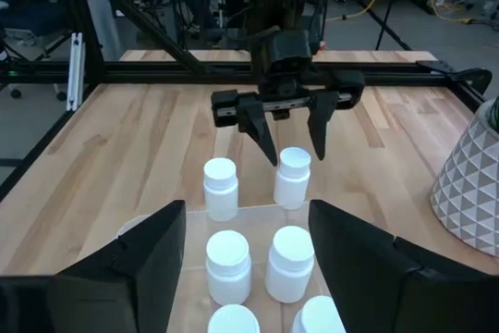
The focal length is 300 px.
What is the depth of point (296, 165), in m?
0.336
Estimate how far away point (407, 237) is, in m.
0.343
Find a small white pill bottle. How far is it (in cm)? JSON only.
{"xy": [228, 265], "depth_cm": 24.0}
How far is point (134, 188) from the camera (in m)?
0.413
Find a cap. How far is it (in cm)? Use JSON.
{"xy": [232, 319], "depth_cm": 20.6}
